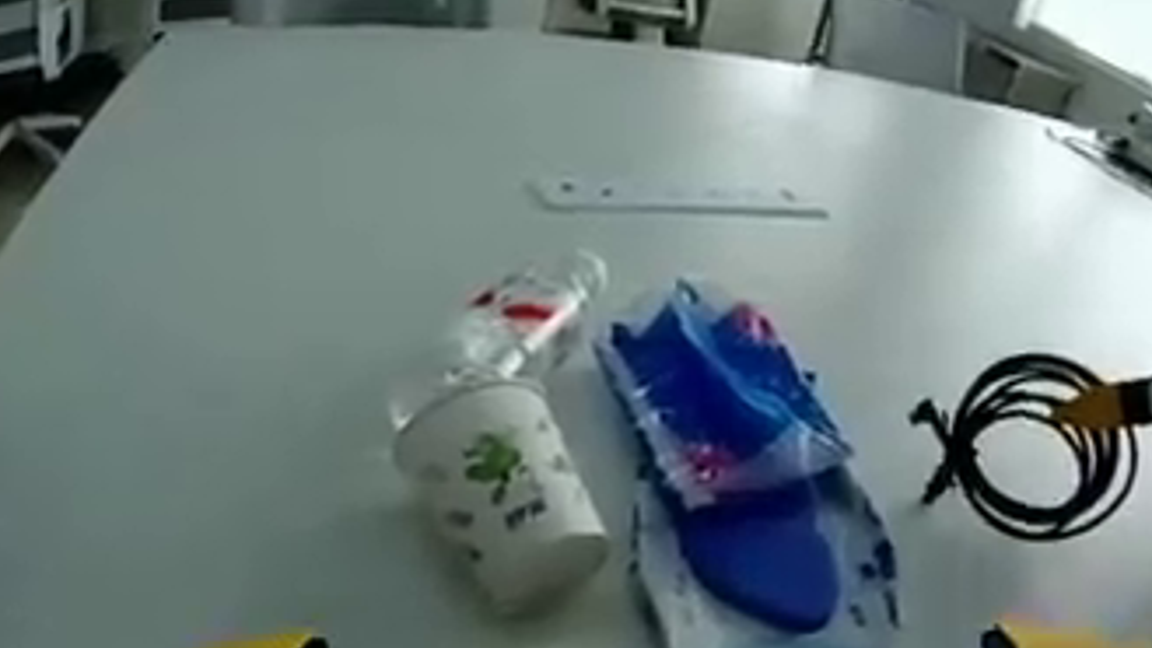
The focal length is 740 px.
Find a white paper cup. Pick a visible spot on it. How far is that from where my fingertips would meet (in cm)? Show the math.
Where the fingertips would meet: pixel (641, 607), depth ≈ 12.4 cm
White paper cup: pixel (488, 467), depth ≈ 27.8 cm
Ahead = object depth − fingertip depth = 27.8 − 12.4 = 15.4 cm
Right of the fingertips ≈ -6.2 cm
Down from the fingertips ≈ 0.6 cm
Straight-line distance = √(ahead² + right² + down²) = √(15.4² + (-6.2)² + 0.6²) = 16.6 cm
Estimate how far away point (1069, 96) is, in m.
2.40
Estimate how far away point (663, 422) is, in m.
0.37
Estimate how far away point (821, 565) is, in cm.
32.9
